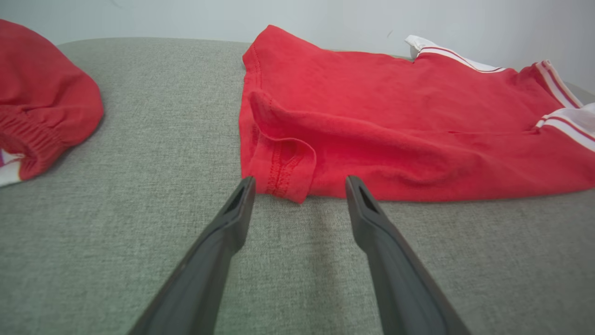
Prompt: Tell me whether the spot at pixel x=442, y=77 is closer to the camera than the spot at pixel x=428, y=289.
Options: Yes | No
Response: No

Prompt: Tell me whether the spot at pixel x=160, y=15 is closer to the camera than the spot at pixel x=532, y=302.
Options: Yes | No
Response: No

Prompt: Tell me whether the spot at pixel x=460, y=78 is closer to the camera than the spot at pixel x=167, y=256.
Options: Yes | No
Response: No

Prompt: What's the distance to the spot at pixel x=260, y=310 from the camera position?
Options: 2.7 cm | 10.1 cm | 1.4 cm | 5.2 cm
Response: 10.1 cm

